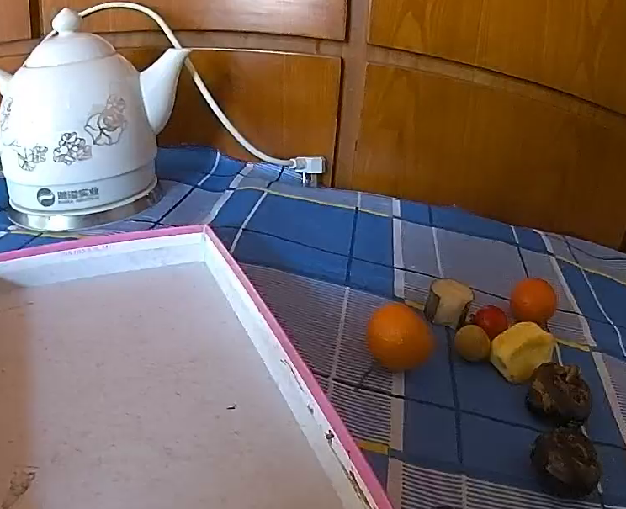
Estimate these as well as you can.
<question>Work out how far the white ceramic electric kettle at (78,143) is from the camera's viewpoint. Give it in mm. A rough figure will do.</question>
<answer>I'd say 389 mm.</answer>
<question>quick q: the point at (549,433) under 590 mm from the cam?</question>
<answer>yep</answer>
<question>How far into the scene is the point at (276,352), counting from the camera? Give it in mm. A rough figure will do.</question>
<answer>Approximately 270 mm.</answer>
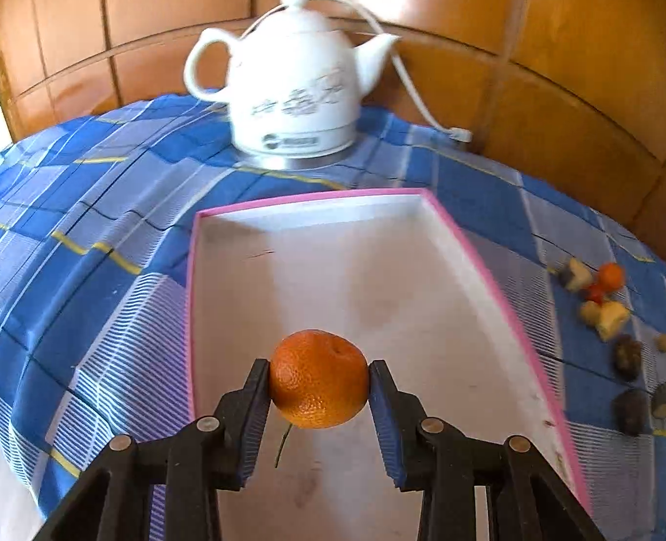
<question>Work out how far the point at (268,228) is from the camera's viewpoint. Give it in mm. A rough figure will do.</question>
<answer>I'd say 227 mm.</answer>
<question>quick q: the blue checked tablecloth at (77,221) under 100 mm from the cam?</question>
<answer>nope</answer>
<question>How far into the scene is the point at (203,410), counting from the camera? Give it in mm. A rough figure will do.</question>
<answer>Approximately 122 mm.</answer>
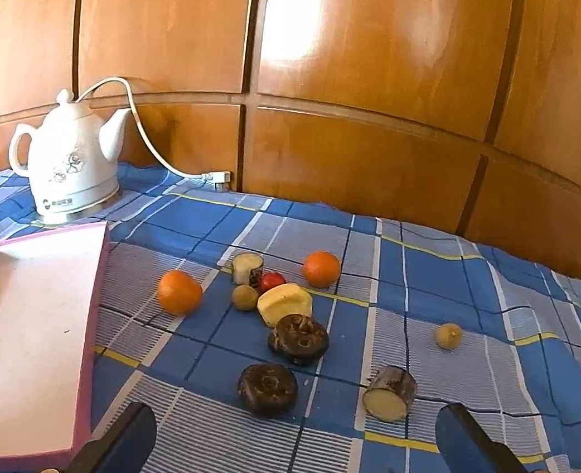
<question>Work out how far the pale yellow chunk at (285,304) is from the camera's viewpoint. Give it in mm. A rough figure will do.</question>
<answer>I'd say 300 mm.</answer>
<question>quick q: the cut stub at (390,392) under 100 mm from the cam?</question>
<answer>nope</answer>
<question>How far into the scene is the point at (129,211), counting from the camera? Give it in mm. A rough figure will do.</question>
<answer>Approximately 468 mm.</answer>
